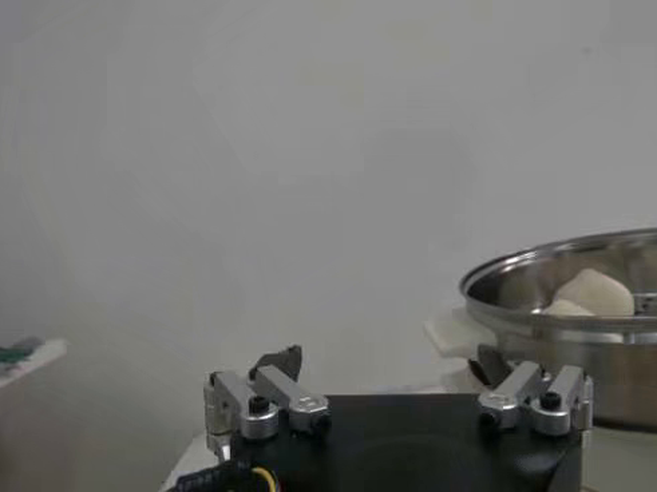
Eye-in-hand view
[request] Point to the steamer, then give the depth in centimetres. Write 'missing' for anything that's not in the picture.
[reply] x=633, y=350, 24 cm
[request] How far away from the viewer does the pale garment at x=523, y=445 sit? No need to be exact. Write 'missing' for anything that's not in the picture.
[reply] missing
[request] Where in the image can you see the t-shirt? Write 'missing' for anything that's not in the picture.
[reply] missing
